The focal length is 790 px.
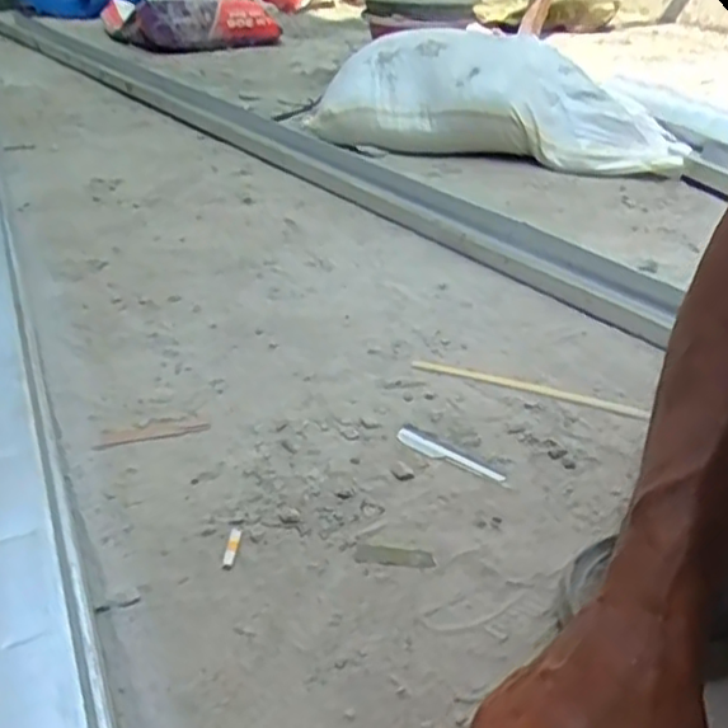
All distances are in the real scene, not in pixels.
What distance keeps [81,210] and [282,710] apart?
2.959 feet

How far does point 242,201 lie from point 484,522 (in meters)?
0.767

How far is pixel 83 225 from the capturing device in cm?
111.2

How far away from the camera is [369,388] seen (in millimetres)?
793

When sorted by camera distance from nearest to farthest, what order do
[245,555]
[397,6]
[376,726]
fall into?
[376,726], [245,555], [397,6]

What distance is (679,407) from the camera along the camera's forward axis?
325mm

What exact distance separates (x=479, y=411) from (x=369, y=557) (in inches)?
8.65

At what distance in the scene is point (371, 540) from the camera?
2.005 ft

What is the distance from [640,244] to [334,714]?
0.843 metres

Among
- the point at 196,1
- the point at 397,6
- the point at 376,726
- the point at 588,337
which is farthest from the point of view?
the point at 196,1

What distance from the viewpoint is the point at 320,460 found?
2.274 feet

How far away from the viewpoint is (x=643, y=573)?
0.947ft

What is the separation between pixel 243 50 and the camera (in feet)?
7.139

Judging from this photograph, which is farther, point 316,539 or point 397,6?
point 397,6

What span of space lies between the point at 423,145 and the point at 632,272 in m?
0.537

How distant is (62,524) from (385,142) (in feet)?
3.446

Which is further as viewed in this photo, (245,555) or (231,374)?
(231,374)

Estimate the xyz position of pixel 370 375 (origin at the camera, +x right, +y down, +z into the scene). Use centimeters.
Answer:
(0.7, 1.2, 81.3)

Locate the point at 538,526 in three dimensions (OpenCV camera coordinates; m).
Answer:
(0.139, 0.130, 0.632)

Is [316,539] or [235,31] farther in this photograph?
[235,31]

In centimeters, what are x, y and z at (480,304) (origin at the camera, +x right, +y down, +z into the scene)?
(13.9, -7.1, 94.0)

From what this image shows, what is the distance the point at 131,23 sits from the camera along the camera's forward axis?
2.195 meters

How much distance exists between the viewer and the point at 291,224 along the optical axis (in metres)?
1.154
